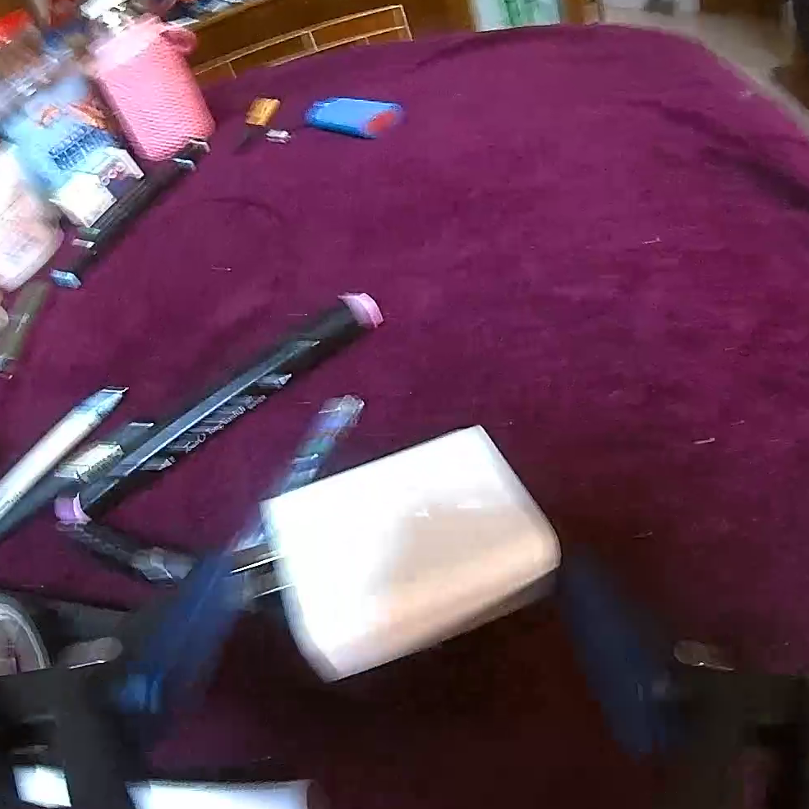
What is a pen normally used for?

It is used for writing or drawing.

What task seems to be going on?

The gripper seems to be picking up or moving a white plug-like adapter over a cloth-covered surface.

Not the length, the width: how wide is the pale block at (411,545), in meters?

0.064

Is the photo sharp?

No, motion blurred

